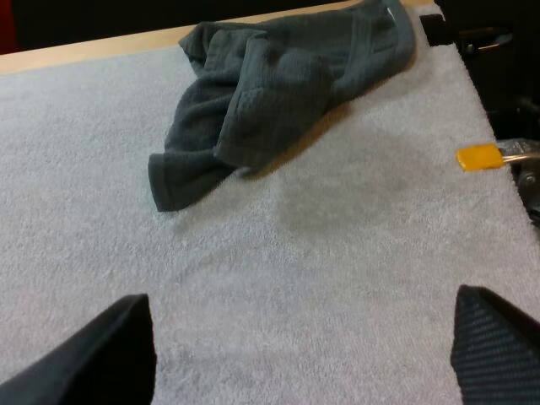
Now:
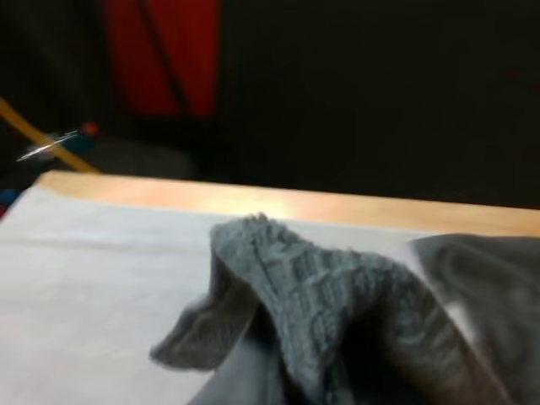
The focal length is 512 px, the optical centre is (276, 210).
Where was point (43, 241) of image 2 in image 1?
out of view
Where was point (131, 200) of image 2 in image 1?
out of view
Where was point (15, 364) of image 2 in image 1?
out of view
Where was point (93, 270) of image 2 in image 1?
out of view
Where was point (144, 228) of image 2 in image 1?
out of view
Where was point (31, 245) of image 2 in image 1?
out of view
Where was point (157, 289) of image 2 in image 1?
out of view
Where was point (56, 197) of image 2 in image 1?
out of view
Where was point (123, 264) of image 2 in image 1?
out of view
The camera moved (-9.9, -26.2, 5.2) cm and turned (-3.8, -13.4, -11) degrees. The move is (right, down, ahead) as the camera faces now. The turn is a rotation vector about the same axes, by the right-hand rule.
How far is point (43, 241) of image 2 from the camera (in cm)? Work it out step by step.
In image 1: out of view, so can't triangulate
Depth: about 73.7 cm
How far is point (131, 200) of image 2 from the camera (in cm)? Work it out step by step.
In image 1: out of view, so can't triangulate
Depth: about 78.7 cm
